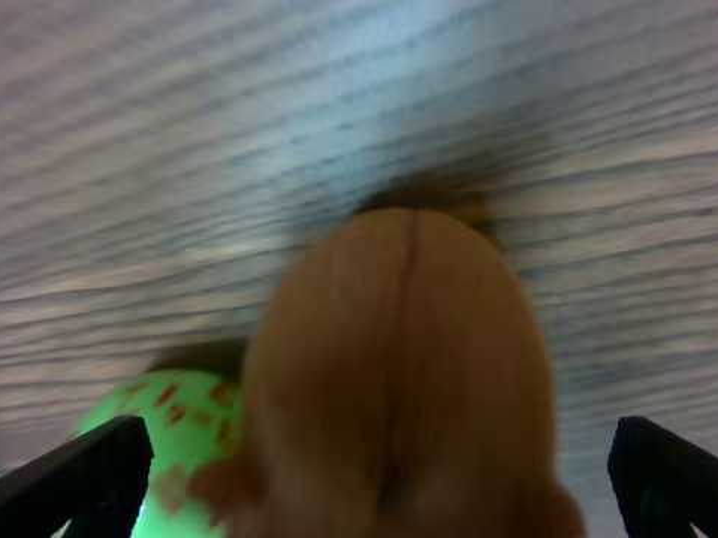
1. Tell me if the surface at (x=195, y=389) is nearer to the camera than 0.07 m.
no
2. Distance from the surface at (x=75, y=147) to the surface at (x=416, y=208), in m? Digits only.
0.115
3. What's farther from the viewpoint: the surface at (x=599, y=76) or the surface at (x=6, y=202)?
surface at (x=6, y=202)
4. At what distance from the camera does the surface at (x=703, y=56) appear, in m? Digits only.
0.133
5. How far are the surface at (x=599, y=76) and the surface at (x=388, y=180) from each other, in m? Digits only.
0.068
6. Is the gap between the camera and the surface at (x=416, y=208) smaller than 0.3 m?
yes
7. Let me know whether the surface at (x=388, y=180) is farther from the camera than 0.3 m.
no
